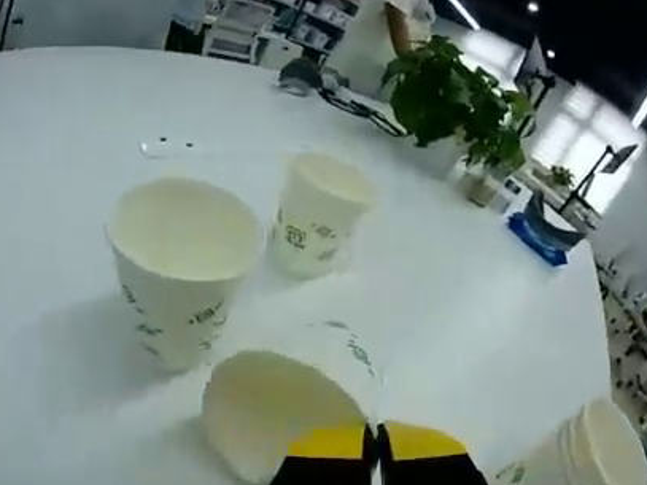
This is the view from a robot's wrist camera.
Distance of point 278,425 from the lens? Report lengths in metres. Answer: About 0.110 m.
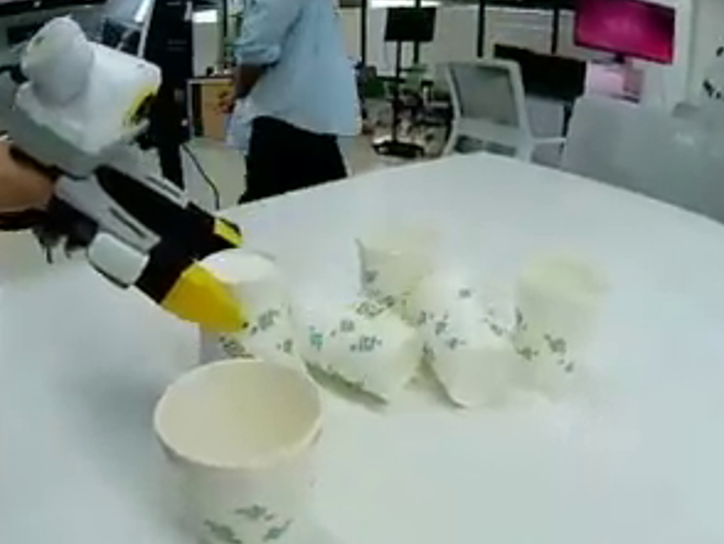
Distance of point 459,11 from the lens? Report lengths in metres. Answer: About 5.436 m.
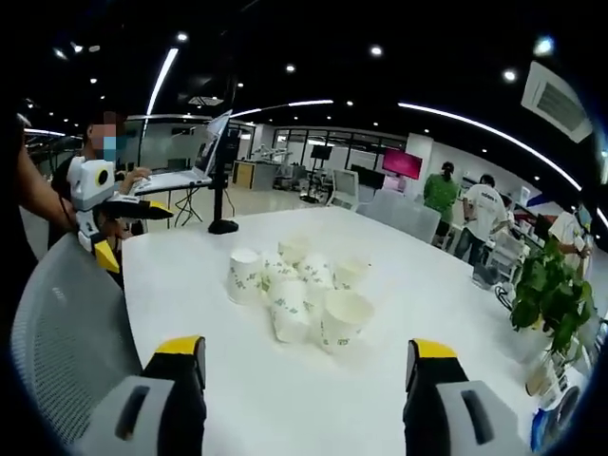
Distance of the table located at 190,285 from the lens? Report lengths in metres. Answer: About 0.352 m.
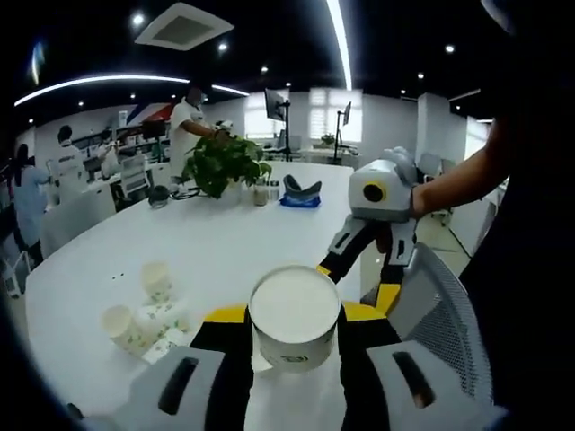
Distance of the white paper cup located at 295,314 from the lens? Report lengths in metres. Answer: About 0.091 m.
